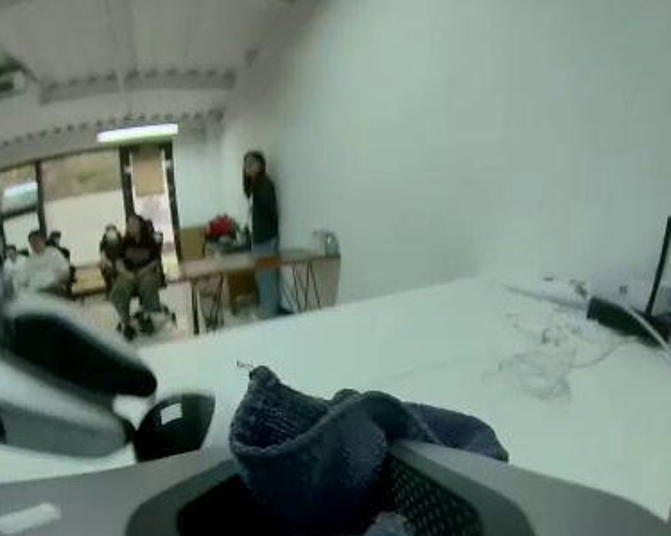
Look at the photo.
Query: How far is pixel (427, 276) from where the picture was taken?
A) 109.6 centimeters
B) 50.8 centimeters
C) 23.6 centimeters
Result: A
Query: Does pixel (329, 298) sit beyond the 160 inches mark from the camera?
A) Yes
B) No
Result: B
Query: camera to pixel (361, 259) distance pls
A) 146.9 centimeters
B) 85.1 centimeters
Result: A
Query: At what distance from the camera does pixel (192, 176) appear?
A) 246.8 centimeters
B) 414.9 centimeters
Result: B
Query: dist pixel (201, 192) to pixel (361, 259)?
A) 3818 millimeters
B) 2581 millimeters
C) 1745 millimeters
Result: A
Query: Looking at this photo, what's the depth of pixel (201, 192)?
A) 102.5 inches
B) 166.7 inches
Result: B
